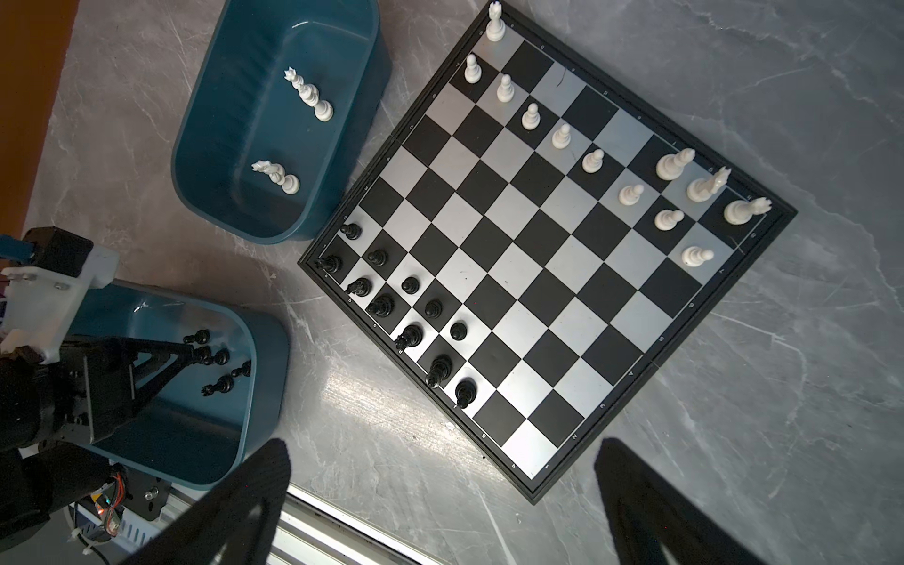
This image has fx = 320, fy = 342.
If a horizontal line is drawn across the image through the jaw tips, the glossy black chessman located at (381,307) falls above it.
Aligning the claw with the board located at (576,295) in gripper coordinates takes 12.3 centimeters right and 5.6 centimeters down.
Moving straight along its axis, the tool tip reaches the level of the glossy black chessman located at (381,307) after 19.7 centimeters.
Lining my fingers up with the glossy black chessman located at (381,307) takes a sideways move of 5.4 centimeters left.
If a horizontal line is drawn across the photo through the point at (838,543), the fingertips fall above it.
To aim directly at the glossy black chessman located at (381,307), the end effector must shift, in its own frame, down.
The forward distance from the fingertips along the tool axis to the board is 18.1 centimeters.
